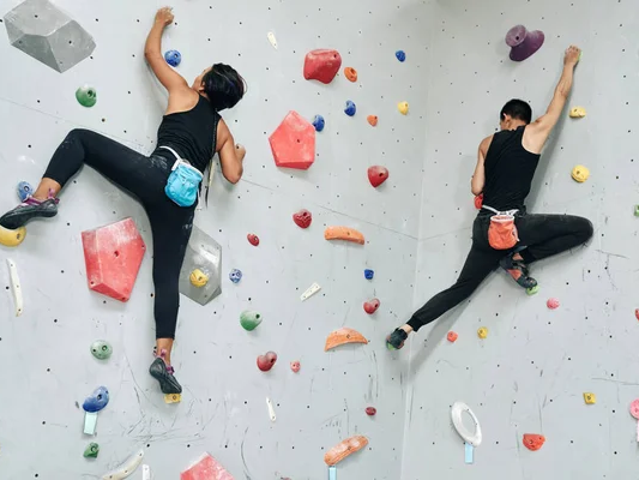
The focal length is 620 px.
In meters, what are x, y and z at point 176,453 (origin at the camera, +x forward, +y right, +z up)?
(2.25, -0.52, -0.77)

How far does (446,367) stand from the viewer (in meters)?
3.03

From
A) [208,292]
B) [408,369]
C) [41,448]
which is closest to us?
[41,448]

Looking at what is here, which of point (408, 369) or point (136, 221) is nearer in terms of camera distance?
point (136, 221)

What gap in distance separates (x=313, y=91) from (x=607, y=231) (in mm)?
1429

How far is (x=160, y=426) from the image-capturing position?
221cm

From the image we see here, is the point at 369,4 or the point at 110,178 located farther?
the point at 369,4

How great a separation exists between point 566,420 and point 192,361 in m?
1.55

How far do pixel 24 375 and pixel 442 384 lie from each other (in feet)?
6.22

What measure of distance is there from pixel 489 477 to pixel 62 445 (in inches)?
70.8

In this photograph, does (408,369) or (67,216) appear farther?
(408,369)

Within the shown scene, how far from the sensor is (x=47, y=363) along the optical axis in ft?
6.40

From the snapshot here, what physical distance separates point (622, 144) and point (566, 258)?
0.54 meters

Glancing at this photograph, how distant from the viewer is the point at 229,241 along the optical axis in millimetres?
2484

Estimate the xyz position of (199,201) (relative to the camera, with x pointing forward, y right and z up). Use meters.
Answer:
(2.38, -0.46, 0.15)

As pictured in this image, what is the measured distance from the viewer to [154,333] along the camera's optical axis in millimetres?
2212

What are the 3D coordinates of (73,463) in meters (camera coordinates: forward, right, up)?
(1.98, -0.78, -0.71)

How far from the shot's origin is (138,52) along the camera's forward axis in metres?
2.26

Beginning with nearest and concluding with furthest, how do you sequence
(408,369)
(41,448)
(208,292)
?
1. (41,448)
2. (208,292)
3. (408,369)

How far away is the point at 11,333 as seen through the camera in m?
1.88

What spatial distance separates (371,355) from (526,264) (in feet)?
2.79

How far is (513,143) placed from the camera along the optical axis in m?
2.71

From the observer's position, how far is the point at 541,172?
2851 mm
